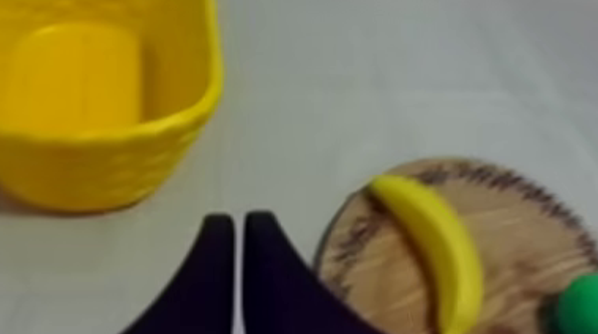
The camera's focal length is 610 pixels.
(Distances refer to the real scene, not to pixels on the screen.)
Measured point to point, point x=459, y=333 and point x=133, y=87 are 34.0 cm apart.
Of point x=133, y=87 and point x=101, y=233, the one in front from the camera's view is point x=101, y=233.
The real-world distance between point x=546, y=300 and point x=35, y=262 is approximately 43.3 cm.
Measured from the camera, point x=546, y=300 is 51.7 cm away.
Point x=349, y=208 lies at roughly 50.0 cm from the camera.
